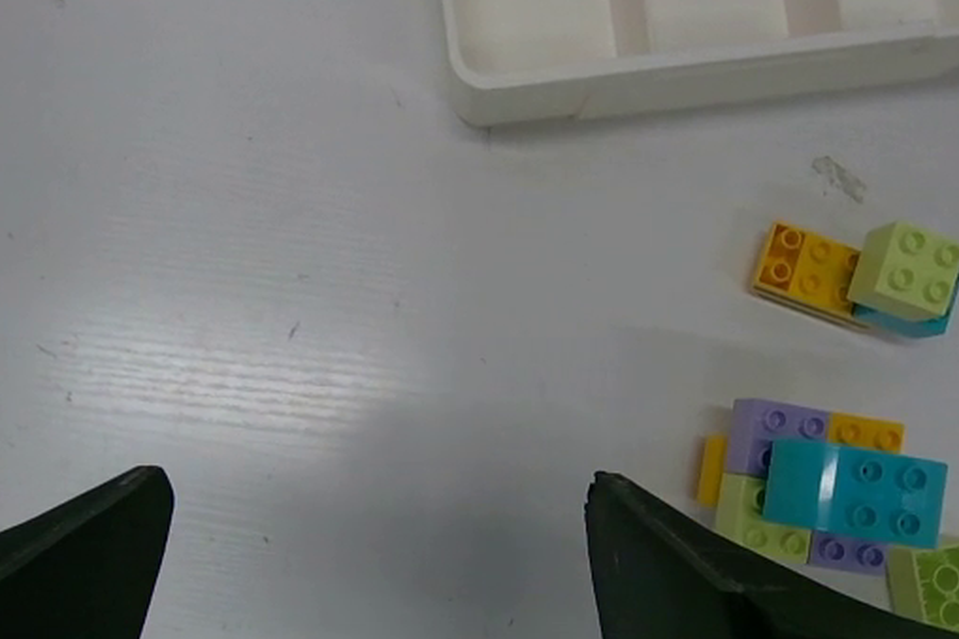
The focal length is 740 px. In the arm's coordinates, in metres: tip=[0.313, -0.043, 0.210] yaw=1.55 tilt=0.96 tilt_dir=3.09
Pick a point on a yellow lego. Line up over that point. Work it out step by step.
Yellow lego: at (803, 270)
Going straight down, the gripper lands at: (361, 471)
Gap right in the picture: about 0.203 m
Gap up in the picture: about 0.094 m
Picture right, in the arm's axes = (cos(yaw), sin(yaw)) = (cos(1.55), sin(1.55)) = (0.021, 1.000)
Picture up, in the arm's axes = (-sin(yaw), cos(yaw)) = (-1.000, 0.021)
Move = gap right * picture right + gap up * picture up = 0.203 * (0.021, 1.000) + 0.094 * (-1.000, 0.021) = (-0.090, 0.205) m
Goal = tip + move = (0.313, -0.043) + (-0.090, 0.205) = (0.223, 0.162) m
Length of the move = sqrt((-0.090)^2 + 0.205^2) = 0.224 m
Already lined up (within 0.02 m)? 0.224 >= 0.02, so no
